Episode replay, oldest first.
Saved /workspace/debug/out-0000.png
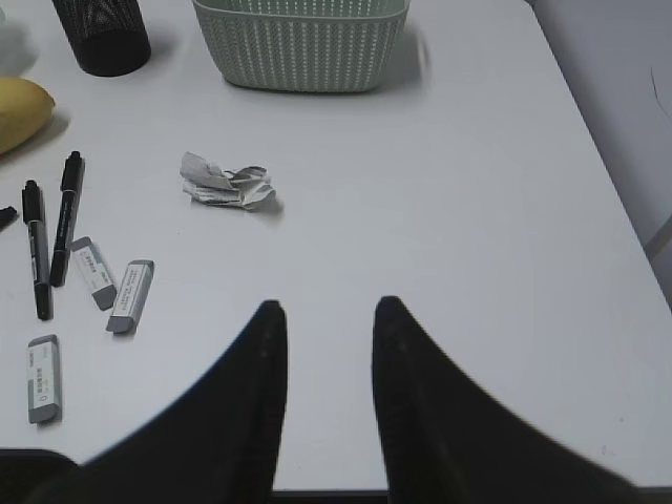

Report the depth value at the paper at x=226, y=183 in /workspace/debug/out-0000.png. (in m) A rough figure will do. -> The depth is 0.40 m.
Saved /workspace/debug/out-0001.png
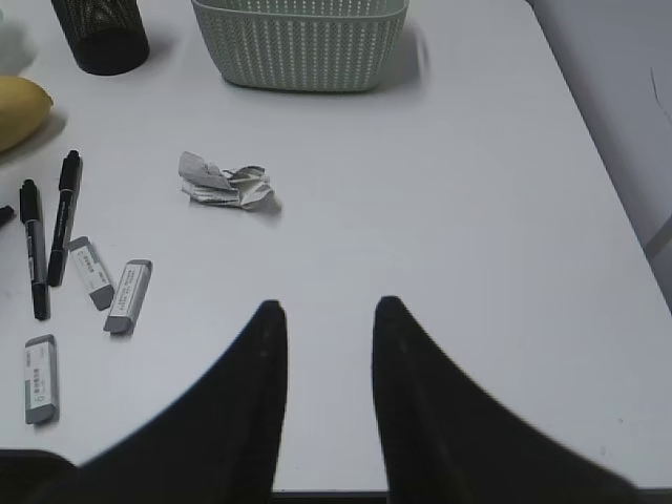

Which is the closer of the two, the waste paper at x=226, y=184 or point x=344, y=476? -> Point x=344, y=476, it seems.
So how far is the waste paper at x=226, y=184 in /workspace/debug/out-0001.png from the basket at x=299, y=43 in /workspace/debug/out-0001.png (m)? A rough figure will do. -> Close to 0.15 m.
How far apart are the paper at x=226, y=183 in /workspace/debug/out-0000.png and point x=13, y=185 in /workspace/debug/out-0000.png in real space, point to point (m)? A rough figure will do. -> Best guess: 0.18 m.
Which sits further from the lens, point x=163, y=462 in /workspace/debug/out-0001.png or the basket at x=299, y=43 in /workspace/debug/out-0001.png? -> The more distant is the basket at x=299, y=43 in /workspace/debug/out-0001.png.
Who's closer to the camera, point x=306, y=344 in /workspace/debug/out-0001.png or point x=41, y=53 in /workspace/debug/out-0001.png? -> Point x=306, y=344 in /workspace/debug/out-0001.png.
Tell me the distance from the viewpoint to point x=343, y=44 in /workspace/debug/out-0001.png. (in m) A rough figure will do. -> Estimated at 0.45 m.
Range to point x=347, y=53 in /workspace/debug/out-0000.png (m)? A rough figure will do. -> The depth is 0.46 m.
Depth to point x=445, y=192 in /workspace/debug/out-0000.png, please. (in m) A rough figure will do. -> 0.43 m, roughly.
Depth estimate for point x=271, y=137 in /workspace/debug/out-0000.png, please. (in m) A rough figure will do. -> Roughly 0.47 m.
